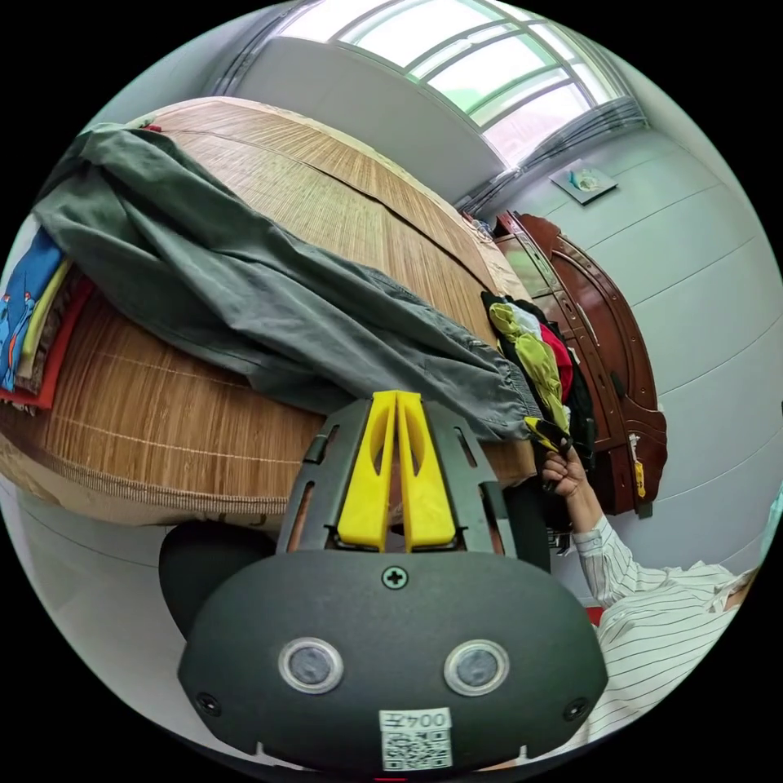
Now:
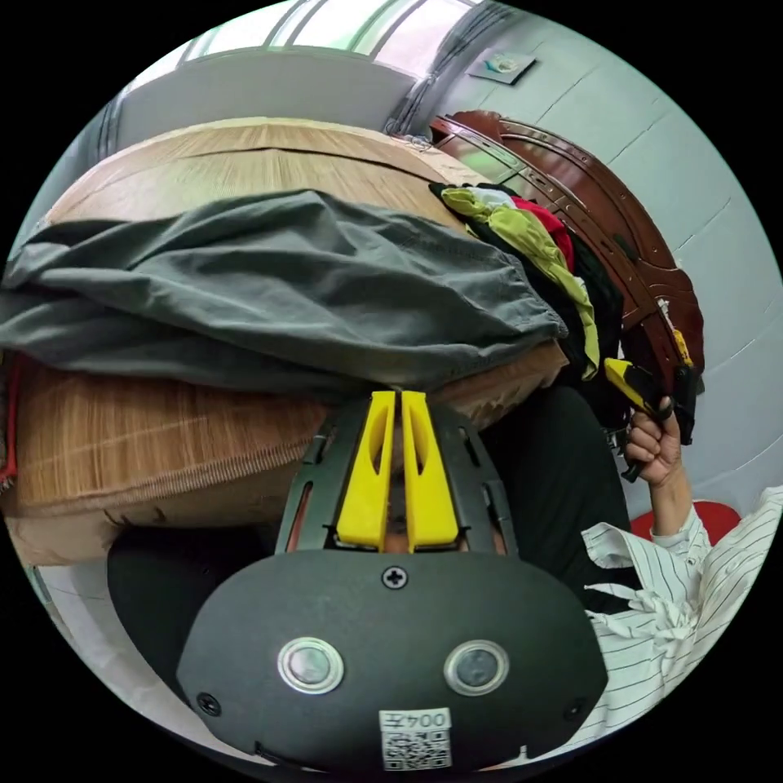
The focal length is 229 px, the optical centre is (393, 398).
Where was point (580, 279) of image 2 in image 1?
[568, 409]
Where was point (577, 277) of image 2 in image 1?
[566, 407]
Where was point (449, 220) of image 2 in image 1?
[488, 334]
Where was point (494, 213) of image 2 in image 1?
[522, 337]
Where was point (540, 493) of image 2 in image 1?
hidden
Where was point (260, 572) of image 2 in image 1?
on the gripper
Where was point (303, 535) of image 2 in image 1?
on the gripper
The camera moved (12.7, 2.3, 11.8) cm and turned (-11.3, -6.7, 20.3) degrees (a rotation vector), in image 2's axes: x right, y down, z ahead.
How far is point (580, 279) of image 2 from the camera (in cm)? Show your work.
Same point in image 1: (568, 409)
Lens distortion: too large to triangulate
Depth ~ 50.9 cm
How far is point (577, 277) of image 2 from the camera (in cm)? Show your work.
Same point in image 1: (566, 407)
Lens distortion: too large to triangulate
Depth ~ 51.1 cm
